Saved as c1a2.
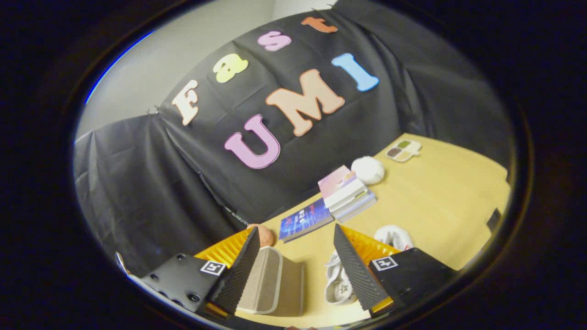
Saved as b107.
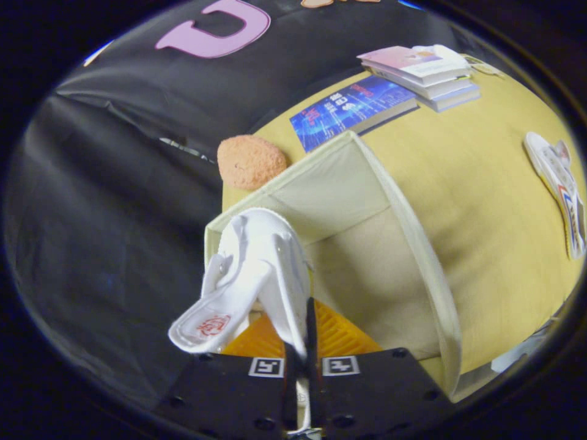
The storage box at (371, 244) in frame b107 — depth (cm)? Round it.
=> 28 cm
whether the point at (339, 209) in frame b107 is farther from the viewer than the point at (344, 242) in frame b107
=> no
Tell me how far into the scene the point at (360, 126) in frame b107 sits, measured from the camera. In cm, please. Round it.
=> 34 cm
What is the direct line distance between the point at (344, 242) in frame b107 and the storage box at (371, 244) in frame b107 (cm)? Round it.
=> 4 cm
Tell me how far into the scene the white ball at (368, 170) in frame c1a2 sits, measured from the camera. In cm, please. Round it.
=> 59 cm
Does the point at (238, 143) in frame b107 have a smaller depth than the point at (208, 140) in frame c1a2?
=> yes
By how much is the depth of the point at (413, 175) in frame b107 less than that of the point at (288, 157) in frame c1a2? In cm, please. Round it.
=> 66 cm
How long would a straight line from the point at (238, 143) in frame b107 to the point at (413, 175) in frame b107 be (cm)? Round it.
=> 38 cm
